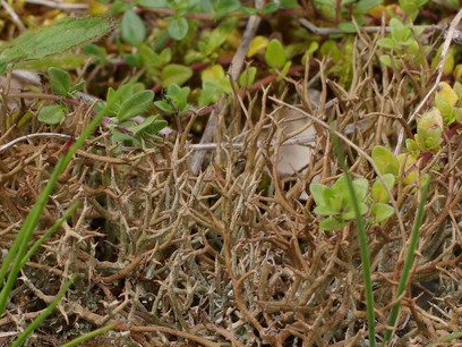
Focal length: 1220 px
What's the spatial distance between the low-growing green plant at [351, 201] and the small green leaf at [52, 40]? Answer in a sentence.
That's roughly 7.4 cm.
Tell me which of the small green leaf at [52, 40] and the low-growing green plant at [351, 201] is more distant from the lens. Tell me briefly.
The small green leaf.
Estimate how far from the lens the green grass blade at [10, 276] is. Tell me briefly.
Close to 18.8 cm.
